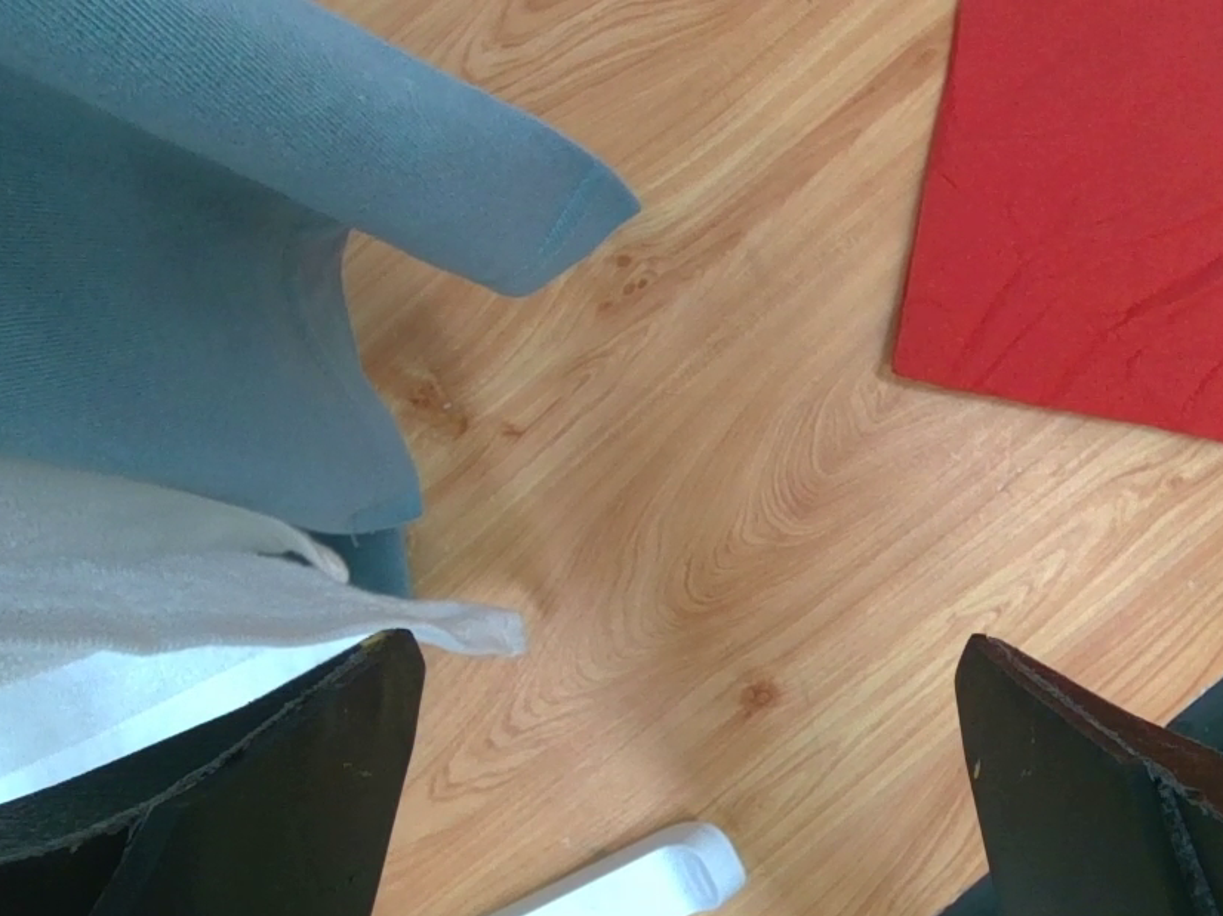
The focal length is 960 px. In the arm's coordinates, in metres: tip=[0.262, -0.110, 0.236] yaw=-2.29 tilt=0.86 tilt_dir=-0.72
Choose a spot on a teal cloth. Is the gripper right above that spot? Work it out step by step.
Teal cloth: at (67, 267)
Going straight down, the gripper lands at: (691, 581)
Error right in the picture ≈ -0.098 m
Error up in the picture ≈ 0.060 m
Picture right, in the arm's axes = (cos(yaw), sin(yaw)) = (cos(-2.29), sin(-2.29)) = (-0.659, -0.752)
Picture up, in the arm's axes = (-sin(yaw), cos(yaw)) = (0.752, -0.659)
Move = error right × picture right + error up × picture up = -0.098 × (-0.659, -0.752) + 0.060 × (0.752, -0.659) = (0.110, 0.034) m
Target = tip + move = (0.262, -0.110) + (0.110, 0.034) = (0.372, -0.076) m
Distance to move = √(0.110² + 0.034²) = 0.115 m
Lined up (within 0.02 m)? 0.115 ≥ 0.02, so no
